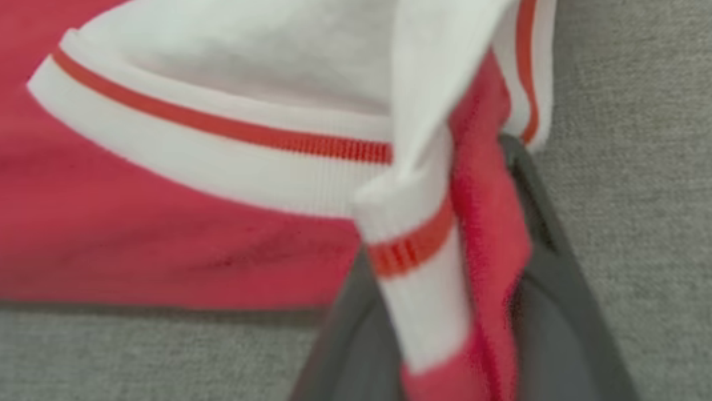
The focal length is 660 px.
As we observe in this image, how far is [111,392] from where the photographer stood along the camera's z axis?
157 mm

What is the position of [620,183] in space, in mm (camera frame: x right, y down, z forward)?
(53, -3, 127)

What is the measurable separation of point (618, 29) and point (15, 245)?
5.83 inches

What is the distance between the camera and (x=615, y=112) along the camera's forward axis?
13.3 cm

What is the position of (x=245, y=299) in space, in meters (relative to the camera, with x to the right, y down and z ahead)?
(-0.022, 0.020, 0.145)

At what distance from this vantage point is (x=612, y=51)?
5.45 inches

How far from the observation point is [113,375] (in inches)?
6.25

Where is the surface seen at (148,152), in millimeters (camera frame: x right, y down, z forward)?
(-41, -10, 137)

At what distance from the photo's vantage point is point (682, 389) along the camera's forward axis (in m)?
0.11

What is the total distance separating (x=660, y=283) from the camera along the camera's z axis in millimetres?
118

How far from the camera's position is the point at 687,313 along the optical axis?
0.375 feet

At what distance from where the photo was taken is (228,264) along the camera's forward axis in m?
0.14

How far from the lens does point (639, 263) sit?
12.1 cm
